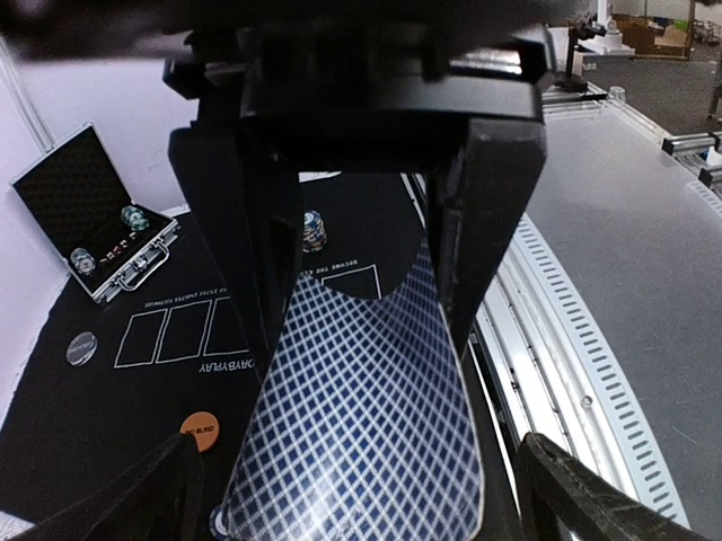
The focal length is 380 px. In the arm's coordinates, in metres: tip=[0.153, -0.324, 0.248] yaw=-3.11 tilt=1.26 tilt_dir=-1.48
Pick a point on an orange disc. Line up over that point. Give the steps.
Orange disc: pixel (201, 425)
Going straight down, the gripper lands at: (359, 460)
Error right in the image ≈ -0.217 m
Error up in the image ≈ 0.115 m
Image right, in the arm's axes = (cos(yaw), sin(yaw)) = (cos(-3.11), sin(-3.11)) = (-1.000, -0.032)
Image up, in the arm's axes = (-sin(yaw), cos(yaw)) = (0.032, -1.000)
Move = error right * image right + error up * image up = -0.217 * (-1.000, -0.032) + 0.115 * (0.032, -1.000) = (0.221, -0.108) m
New position = tip + move = (0.153, -0.324) + (0.221, -0.108) = (0.374, -0.432) m
Length of the move = sqrt(0.221^2 + (-0.108)^2) = 0.246 m
Lined up to begin with (within 0.02 m)? 0.246 >= 0.02, so no
